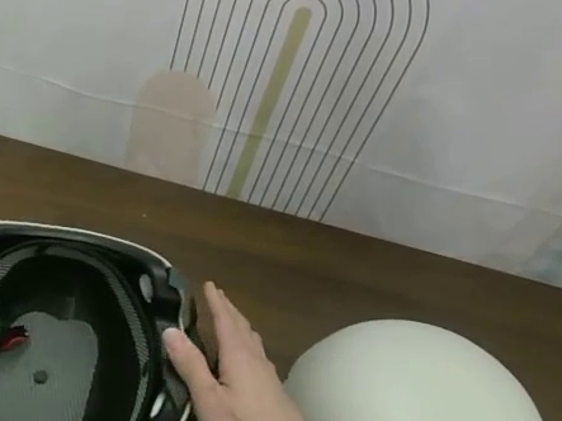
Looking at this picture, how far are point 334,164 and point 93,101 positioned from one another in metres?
0.305

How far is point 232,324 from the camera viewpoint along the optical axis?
0.482 m

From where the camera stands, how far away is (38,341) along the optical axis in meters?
0.542

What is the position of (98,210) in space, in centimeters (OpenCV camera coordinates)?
(-21.6, 0.2, 70.7)

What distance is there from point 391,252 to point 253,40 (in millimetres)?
347

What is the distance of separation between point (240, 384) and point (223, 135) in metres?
0.373

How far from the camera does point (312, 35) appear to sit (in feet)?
2.069

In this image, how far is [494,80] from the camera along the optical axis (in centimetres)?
64.2

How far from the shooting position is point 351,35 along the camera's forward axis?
0.625 meters

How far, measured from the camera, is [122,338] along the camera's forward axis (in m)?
0.530

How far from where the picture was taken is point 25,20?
624 mm

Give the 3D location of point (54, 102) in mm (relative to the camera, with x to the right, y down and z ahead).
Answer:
(-277, -145, 705)

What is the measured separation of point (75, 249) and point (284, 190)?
1.138 feet

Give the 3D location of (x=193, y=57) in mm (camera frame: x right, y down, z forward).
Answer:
(-94, -187, 650)

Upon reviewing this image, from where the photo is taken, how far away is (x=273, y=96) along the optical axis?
2.255 feet

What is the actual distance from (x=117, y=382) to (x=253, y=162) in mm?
353

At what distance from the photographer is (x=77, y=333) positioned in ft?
1.816
